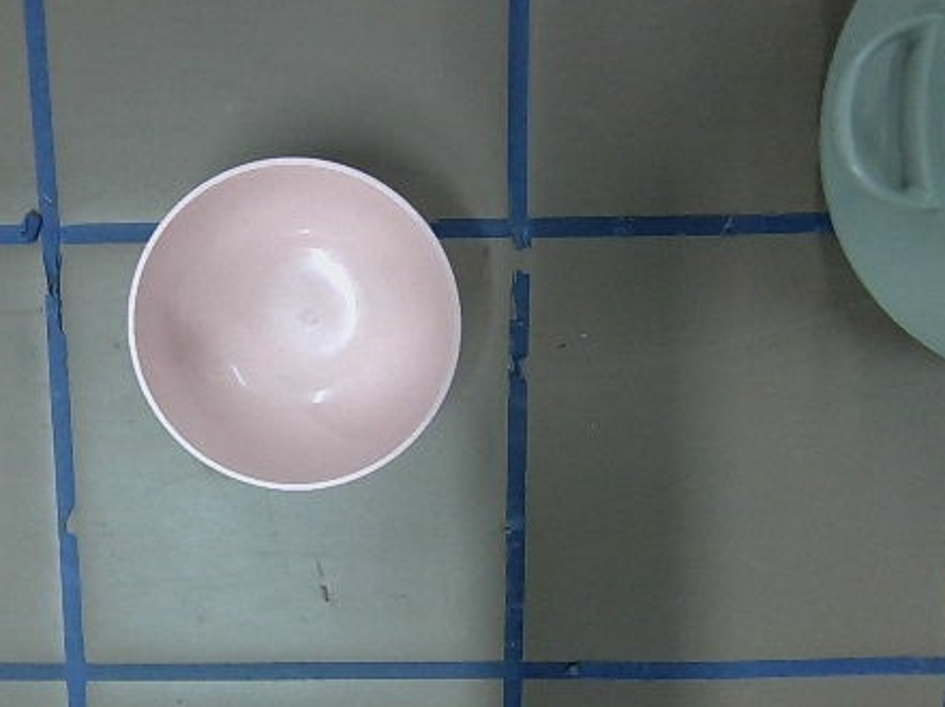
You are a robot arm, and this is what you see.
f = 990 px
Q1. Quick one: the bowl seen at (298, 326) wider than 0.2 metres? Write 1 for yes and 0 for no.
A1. 0

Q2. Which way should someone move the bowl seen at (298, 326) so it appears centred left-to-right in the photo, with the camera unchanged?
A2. Right

